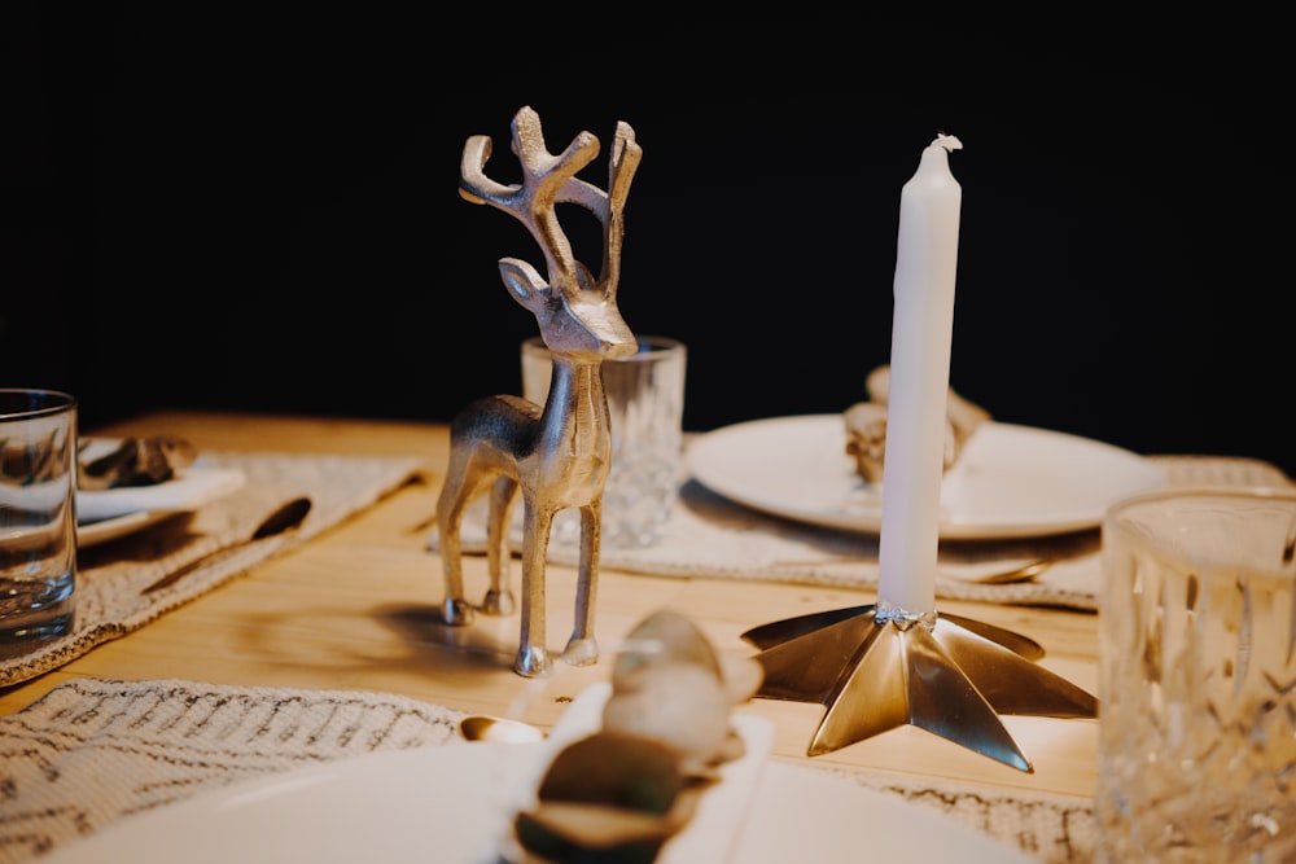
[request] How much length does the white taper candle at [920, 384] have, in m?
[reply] 0.181 m
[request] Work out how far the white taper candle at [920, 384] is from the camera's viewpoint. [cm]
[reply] 65.3 cm
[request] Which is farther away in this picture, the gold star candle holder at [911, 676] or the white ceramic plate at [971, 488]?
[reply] the white ceramic plate
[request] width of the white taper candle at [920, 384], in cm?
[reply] 2.1 cm
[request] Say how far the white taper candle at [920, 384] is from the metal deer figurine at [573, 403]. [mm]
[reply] 131 mm
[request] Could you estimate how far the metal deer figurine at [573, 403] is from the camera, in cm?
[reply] 64.8 cm
